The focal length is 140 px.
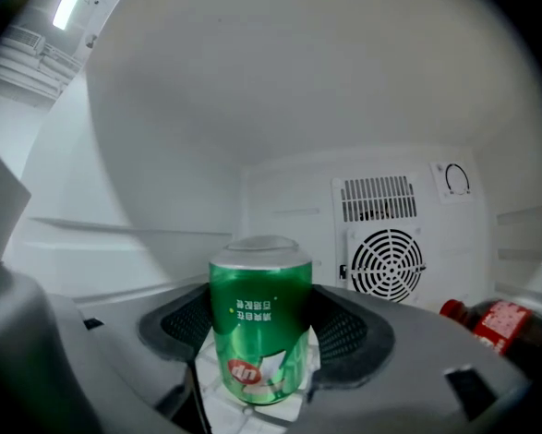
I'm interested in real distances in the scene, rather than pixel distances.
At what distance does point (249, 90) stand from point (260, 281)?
115mm

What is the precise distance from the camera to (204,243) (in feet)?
0.39

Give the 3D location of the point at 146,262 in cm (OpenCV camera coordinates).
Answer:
(-8.2, 3.0, 7.0)

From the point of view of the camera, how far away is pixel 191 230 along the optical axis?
0.355ft

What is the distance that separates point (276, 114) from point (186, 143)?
7.9cm

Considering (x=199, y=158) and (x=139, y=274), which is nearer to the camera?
(x=139, y=274)

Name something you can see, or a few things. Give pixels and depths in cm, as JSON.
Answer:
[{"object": "round fan grille", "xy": [387, 263], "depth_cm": 11.4}, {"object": "green drink can", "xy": [260, 328], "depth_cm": 6.0}]

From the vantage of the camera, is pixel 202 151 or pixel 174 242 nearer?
pixel 174 242

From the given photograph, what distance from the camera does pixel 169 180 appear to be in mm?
90

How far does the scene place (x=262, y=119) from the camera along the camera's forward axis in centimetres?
9.9

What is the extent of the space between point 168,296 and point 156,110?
11.9 centimetres

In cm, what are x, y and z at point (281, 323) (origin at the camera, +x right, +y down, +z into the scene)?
(0.6, 5.6, 6.2)

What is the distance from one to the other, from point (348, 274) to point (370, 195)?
0.09 metres

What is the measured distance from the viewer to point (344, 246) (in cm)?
13.8

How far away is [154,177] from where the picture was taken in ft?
0.26

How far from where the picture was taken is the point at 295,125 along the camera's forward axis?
0.354 ft

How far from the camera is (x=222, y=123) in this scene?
0.10 metres

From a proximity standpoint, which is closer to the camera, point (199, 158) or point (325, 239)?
point (199, 158)
